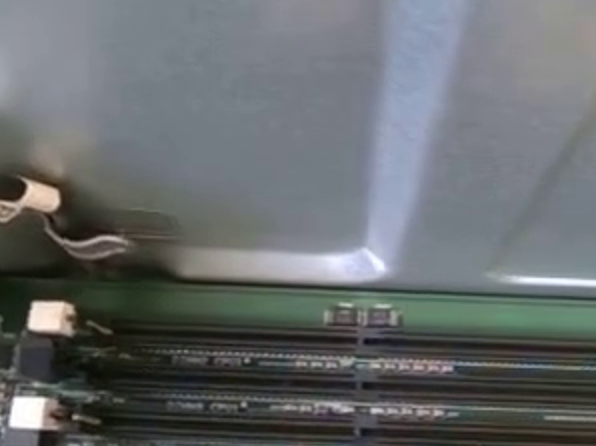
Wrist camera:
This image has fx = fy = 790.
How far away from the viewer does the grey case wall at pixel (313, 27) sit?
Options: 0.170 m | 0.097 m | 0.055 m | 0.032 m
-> 0.097 m
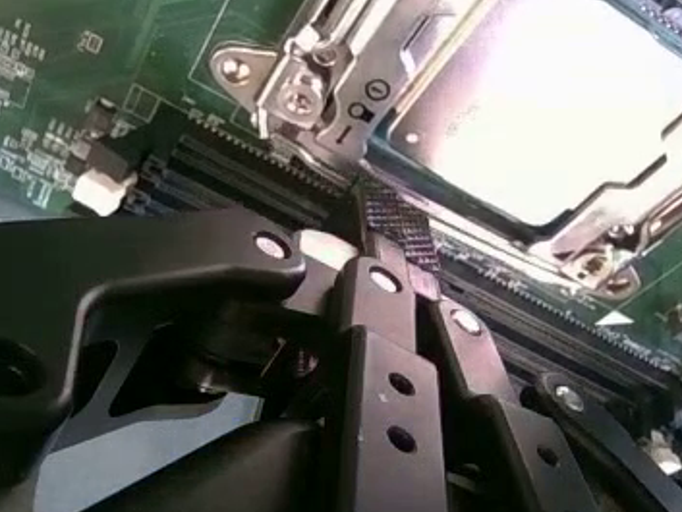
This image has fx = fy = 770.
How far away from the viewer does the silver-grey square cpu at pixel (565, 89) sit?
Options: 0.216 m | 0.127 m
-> 0.127 m
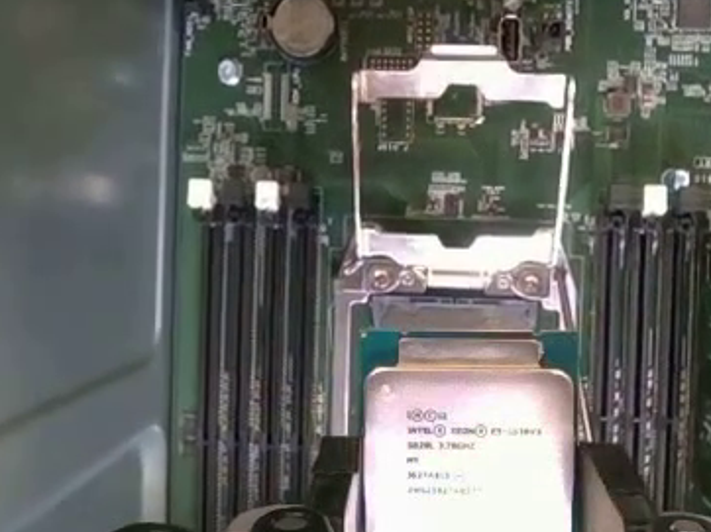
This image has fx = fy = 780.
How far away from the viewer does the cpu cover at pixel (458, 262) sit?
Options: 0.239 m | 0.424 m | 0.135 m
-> 0.239 m
